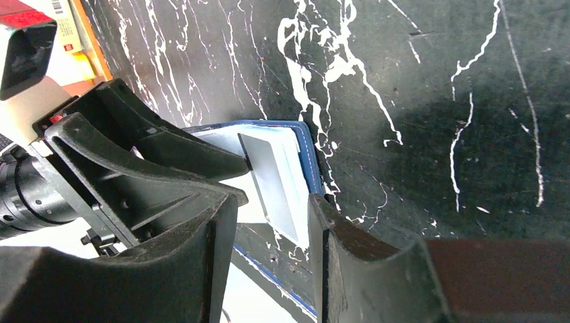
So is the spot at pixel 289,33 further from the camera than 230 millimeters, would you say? no
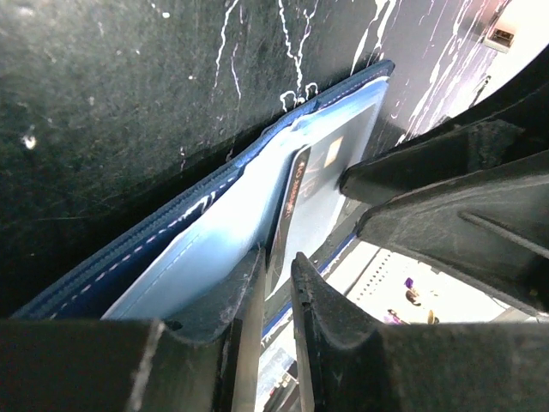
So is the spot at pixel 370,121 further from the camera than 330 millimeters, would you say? no
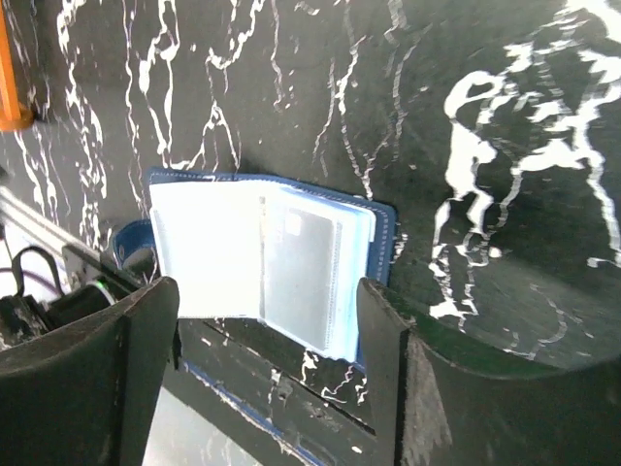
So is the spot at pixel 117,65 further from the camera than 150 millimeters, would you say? yes
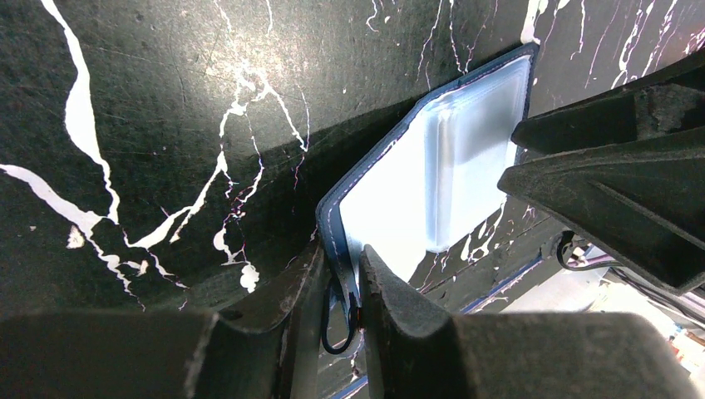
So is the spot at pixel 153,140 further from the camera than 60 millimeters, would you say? yes
